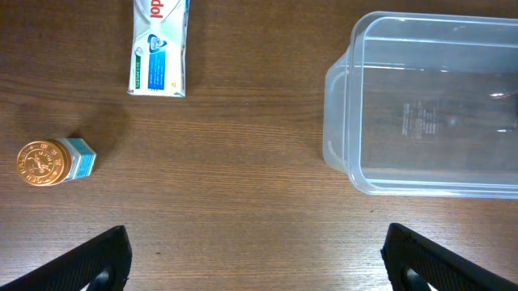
**Question:** How wide does the hand have to open to take the gold-lidded jar at [53, 160]? Answer in a sentence.
**Answer:** The physical width of the gold-lidded jar at [53, 160] comes out to 3.7 cm.

**Question:** How far is the gold-lidded jar at [53, 160] from where the picture was taken? Answer in a sentence.
**Answer:** The camera depth at the gold-lidded jar at [53, 160] is 21.5 cm.

**Question:** How far into the scene is the toothpaste box at [158, 44], counting from the camera? Answer in a sentence.
**Answer:** The camera depth at the toothpaste box at [158, 44] is 24.0 cm.

